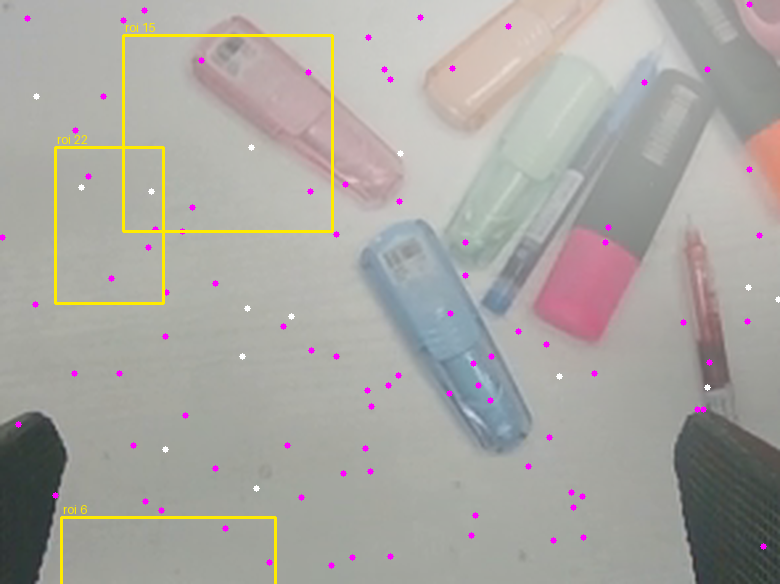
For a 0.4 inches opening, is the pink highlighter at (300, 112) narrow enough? No.
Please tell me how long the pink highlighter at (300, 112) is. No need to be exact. 3 inches.
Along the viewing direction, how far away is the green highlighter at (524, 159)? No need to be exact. 14 inches.
